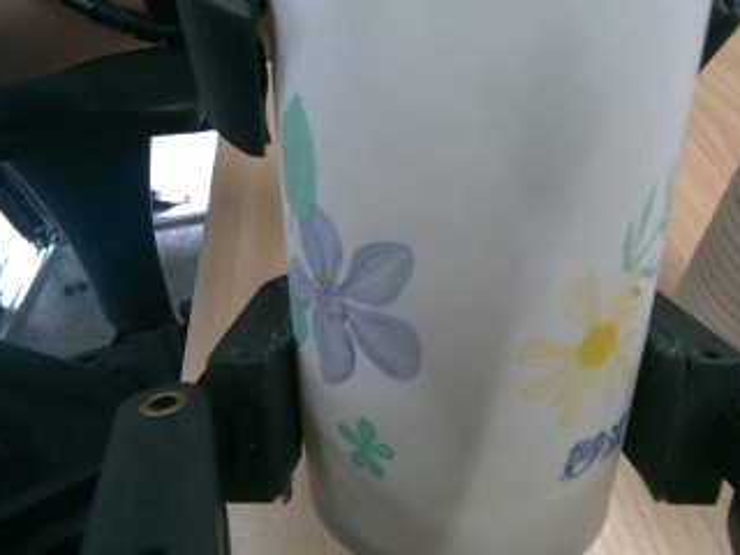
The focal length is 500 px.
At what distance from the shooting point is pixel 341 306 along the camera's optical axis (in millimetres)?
63

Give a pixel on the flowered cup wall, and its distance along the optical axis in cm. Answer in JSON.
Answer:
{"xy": [472, 253], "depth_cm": 5.4}

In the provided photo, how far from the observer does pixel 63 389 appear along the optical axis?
11.95 inches

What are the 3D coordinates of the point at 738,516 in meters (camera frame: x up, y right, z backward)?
(-0.032, 0.049, -0.063)

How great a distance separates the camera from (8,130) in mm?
355

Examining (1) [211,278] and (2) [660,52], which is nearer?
(2) [660,52]

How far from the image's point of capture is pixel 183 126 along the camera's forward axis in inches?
14.23

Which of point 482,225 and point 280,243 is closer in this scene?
point 482,225

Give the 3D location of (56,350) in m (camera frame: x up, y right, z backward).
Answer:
(-0.153, -0.656, -1.100)

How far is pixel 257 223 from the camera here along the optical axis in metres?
0.306

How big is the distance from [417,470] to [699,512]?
157 mm

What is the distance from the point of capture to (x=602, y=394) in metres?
0.065

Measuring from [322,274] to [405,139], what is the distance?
0.068 ft

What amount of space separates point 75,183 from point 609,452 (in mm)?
429

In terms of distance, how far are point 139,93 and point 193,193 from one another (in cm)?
107.5

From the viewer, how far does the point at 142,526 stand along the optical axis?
49 mm

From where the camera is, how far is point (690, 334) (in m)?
0.073

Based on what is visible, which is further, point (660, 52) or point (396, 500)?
point (396, 500)
